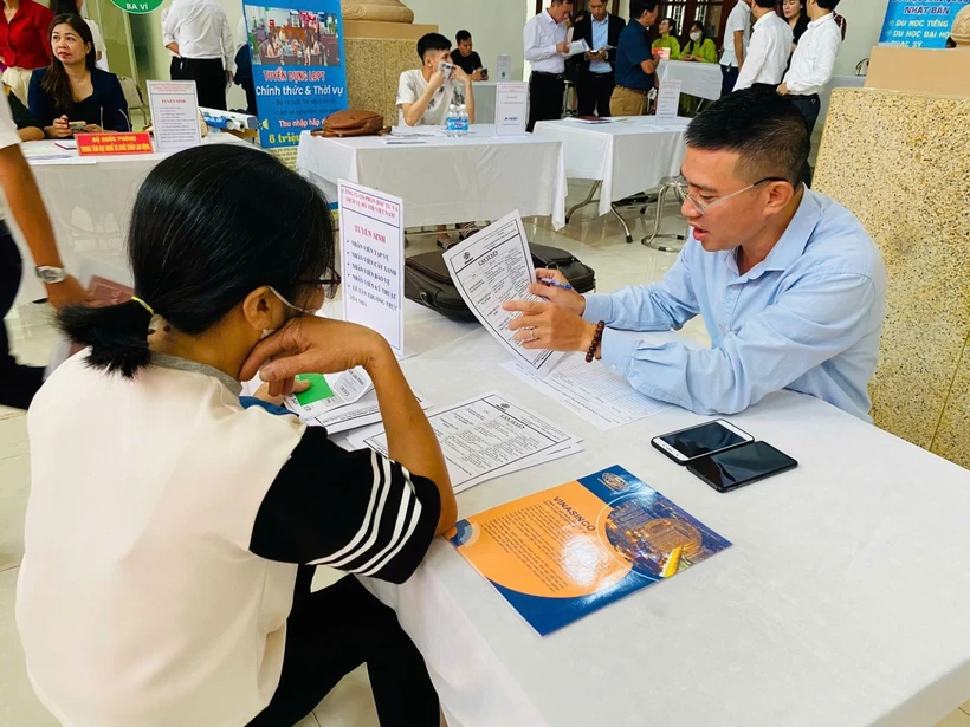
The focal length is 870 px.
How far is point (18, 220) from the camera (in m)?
1.689
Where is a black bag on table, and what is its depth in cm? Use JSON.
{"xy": [447, 296], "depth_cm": 149.5}
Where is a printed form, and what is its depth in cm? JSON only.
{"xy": [498, 284], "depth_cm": 133.2}
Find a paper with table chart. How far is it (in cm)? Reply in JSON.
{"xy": [486, 440], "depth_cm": 114.0}
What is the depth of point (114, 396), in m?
0.879
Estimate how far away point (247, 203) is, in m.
0.896
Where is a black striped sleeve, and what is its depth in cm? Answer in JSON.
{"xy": [347, 512], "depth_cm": 86.9}
